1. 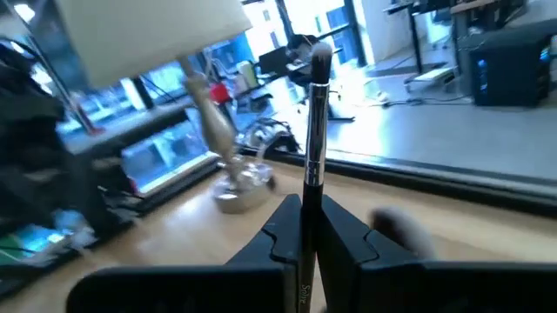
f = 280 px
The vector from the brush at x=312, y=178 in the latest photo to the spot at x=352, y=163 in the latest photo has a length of 16.6 inches.
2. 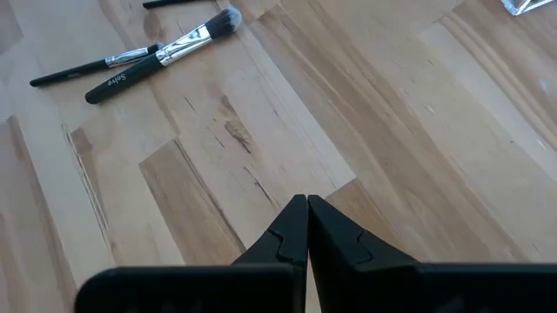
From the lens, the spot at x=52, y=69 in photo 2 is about 10.2 inches away.
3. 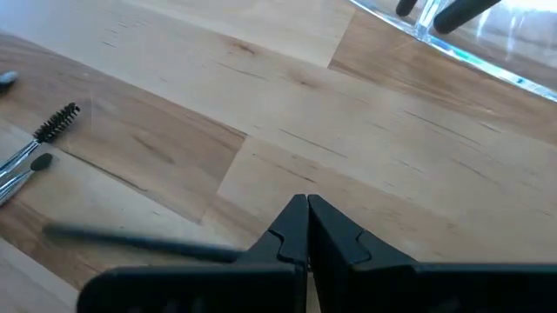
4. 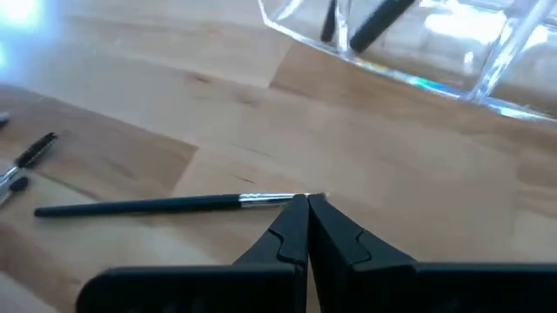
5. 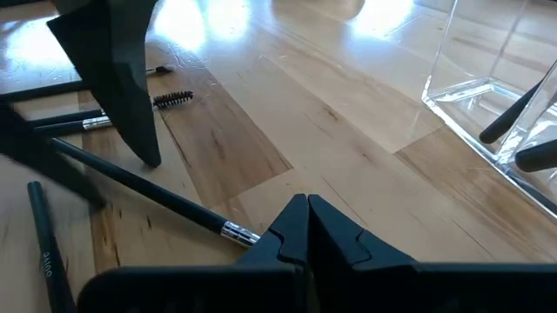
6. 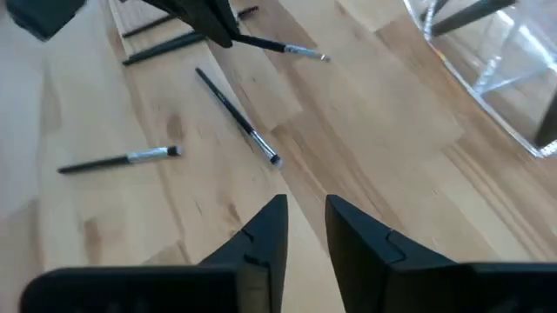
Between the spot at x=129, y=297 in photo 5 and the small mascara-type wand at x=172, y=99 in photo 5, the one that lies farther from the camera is the small mascara-type wand at x=172, y=99 in photo 5.
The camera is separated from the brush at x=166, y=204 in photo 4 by 5.1 inches.
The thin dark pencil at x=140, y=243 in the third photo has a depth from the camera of 4.5 inches.
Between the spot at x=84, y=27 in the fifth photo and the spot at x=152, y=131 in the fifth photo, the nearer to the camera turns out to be the spot at x=84, y=27 in the fifth photo.
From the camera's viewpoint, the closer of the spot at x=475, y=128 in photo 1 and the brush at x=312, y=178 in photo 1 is the brush at x=312, y=178 in photo 1.
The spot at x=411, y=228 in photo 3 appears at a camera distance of 4.1 inches.
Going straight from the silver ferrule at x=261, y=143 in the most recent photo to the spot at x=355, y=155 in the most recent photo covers 3.0 inches.
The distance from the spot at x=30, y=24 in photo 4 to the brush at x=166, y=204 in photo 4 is 8.8 inches.
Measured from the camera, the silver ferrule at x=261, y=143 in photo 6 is 9.1 inches away.
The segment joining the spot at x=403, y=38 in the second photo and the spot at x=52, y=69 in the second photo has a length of 12.0 inches.
